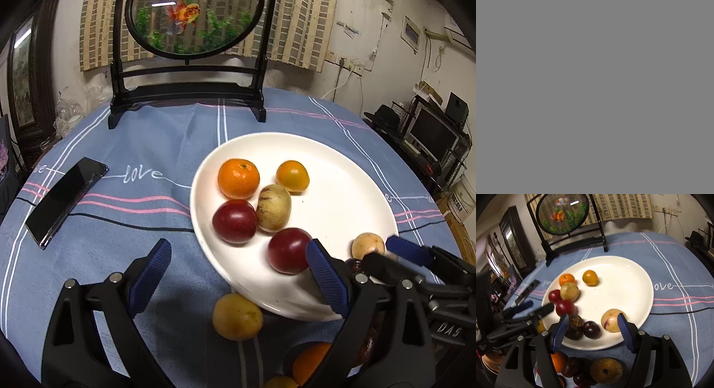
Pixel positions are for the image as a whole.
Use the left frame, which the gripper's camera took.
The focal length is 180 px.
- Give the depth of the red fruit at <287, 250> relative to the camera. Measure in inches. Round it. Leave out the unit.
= 5
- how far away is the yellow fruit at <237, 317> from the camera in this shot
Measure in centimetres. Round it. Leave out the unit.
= 10
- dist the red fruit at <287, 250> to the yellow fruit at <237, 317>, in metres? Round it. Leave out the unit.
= 0.06
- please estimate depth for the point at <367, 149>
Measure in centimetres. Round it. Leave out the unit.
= 35
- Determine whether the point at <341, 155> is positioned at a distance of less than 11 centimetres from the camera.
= no
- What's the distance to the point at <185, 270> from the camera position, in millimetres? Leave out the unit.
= 144
